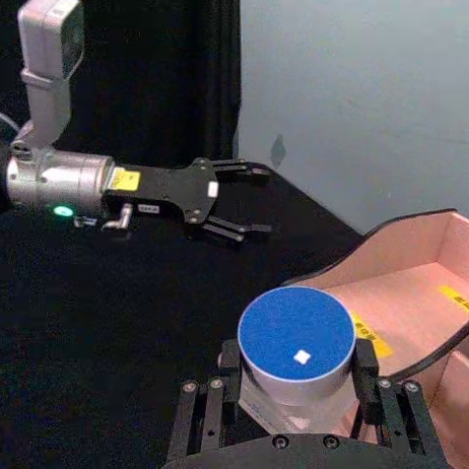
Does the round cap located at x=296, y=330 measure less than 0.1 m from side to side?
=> yes
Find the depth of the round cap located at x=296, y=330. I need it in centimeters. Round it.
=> 15
